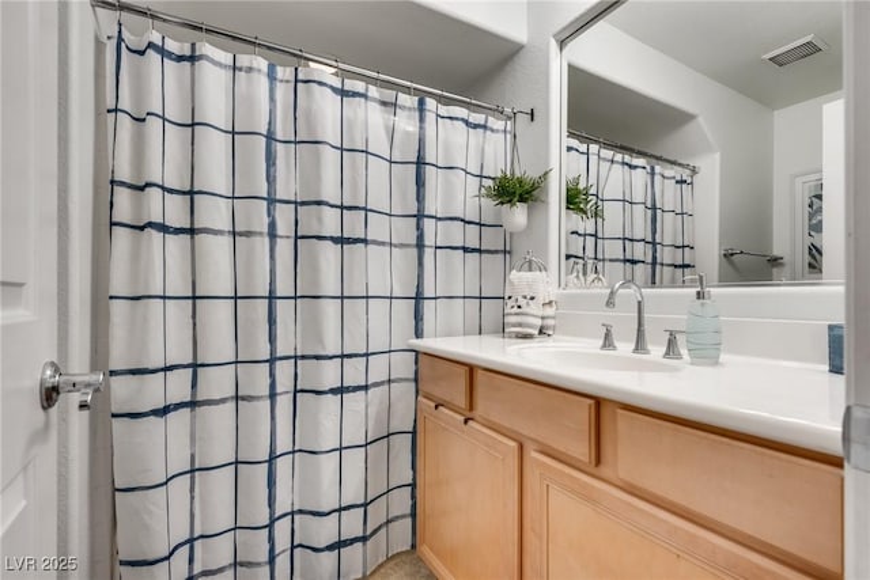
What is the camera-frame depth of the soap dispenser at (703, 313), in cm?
100.8
